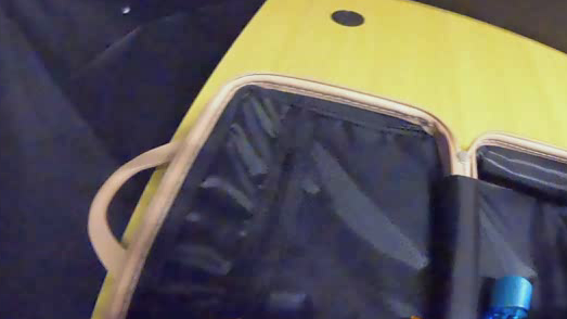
**Question:** how far away is the point at [543, 269] from the camera in this shot
A: 9.9 centimetres
B: 15.9 centimetres
C: 25.8 centimetres
D: 6.1 centimetres
**Answer:** C

**Question:** Estimate the camera's range to the point at [142, 271].
A: 37.2 centimetres
B: 23.0 centimetres
**Answer:** B

**Question:** What's the distance to the point at [214, 240] from the camera position?
A: 25.8 centimetres
B: 47.8 centimetres
**Answer:** A

**Question:** How far does the camera sit from the point at [335, 265]?
A: 47.9 centimetres
B: 24.8 centimetres
**Answer:** B

**Question:** What distance separates the point at [321, 222] from the camera?
A: 6.2 centimetres
B: 26.8 centimetres
C: 3.0 centimetres
D: 12.9 centimetres
**Answer:** B

